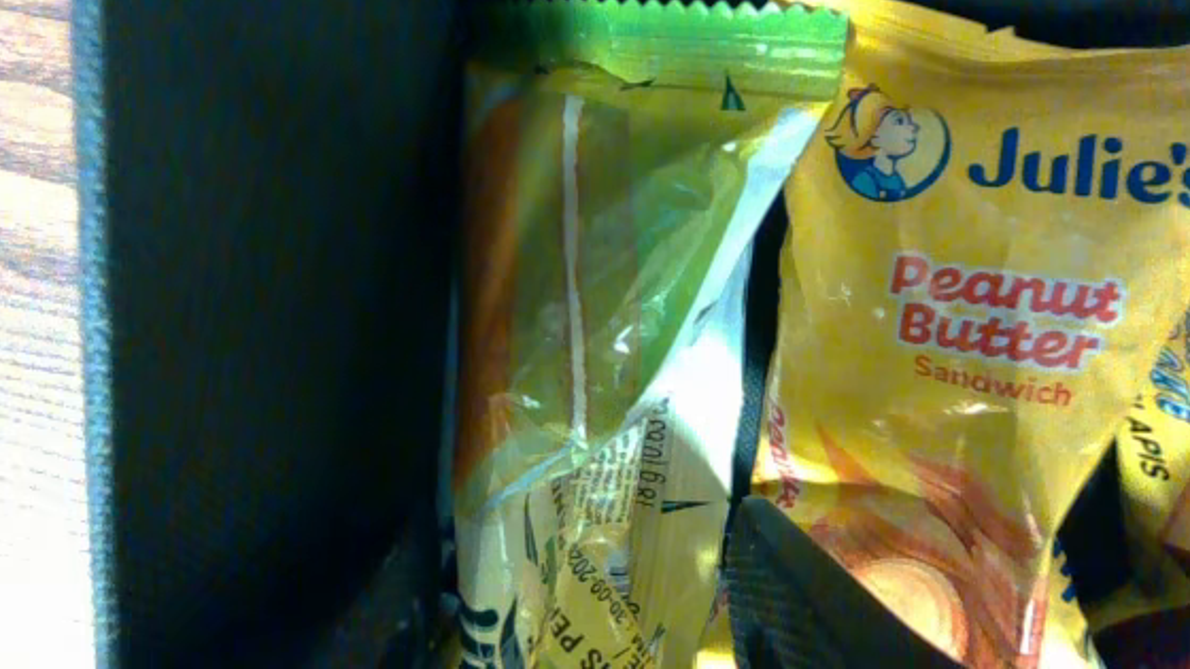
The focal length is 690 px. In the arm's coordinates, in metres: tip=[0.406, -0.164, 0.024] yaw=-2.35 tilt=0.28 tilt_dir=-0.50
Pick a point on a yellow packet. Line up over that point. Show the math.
Yellow packet: at (1014, 194)
Going straight down, the gripper lands at: (573, 531)
Gap right in the image ~ 0.051 m
Gap up in the image ~ 0.046 m
Image right, in the arm's axes = (cos(yaw), sin(yaw)) = (cos(-2.35), sin(-2.35)) = (-0.703, -0.711)
Image up, in the arm's axes = (-sin(yaw), cos(yaw)) = (0.711, -0.703)
Move = gap right * image right + gap up * image up = 0.051 * (-0.703, -0.711) + 0.046 * (0.711, -0.703) = (-0.003, -0.069) m
Goal = tip + move = (0.406, -0.164) + (-0.003, -0.069) = (0.403, -0.233) m
Distance to move = sqrt((-0.003)**2 + (-0.069)**2) = 0.069 m
Lined up already (within 0.02 m)? 0.069 >= 0.02, so no
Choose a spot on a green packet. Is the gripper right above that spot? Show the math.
Green packet: at (647, 103)
Going straight down, the gripper lands at: (573, 531)
Gap right in the image ~ 0.010 m
Gap up in the image ~ 0.057 m
Image right, in the arm's axes = (cos(yaw), sin(yaw)) = (cos(-2.35), sin(-2.35)) = (-0.703, -0.711)
Image up, in the arm's axes = (-sin(yaw), cos(yaw)) = (0.711, -0.703)
Move = gap right * image right + gap up * image up = 0.010 * (-0.703, -0.711) + 0.057 * (0.711, -0.703) = (0.033, -0.047) m
Goal = tip + move = (0.406, -0.164) + (0.033, -0.047) = (0.439, -0.211) m
Distance to move = sqrt(0.033**2 + (-0.047)**2) = 0.057 m
Lined up (within 0.02 m)? 0.057 >= 0.02, so no
